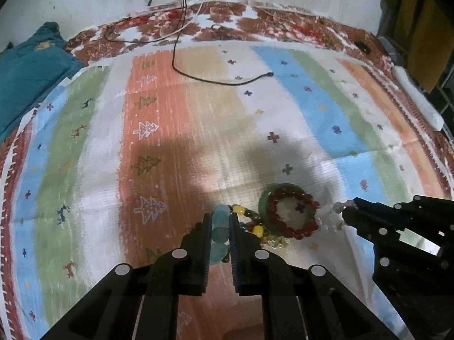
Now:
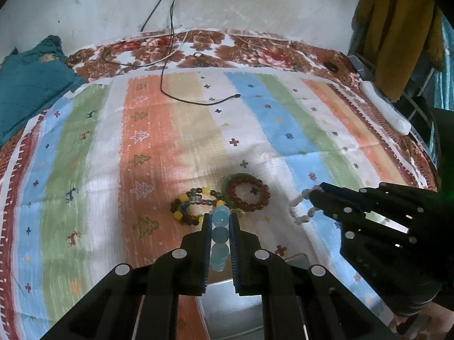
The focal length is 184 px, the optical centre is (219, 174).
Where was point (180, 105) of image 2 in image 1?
[199, 86]
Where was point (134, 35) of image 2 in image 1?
[141, 10]
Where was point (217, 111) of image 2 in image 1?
[247, 93]
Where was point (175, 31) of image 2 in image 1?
[188, 3]
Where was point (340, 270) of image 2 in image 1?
[380, 300]
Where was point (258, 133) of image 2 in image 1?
[300, 125]
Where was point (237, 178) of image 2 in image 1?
[280, 191]
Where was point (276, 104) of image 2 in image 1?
[315, 87]
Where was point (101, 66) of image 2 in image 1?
[102, 46]
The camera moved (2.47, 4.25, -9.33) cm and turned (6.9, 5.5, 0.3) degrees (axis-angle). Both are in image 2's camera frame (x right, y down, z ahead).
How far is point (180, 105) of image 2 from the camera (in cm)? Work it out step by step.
Match in image 1: (199, 86)
Lens distortion: too large to triangulate
Depth by eye ≈ 42.6 cm
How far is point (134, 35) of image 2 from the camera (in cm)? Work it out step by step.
Match in image 1: (141, 10)
Lens distortion: too large to triangulate
Depth by eye ≈ 61.1 cm
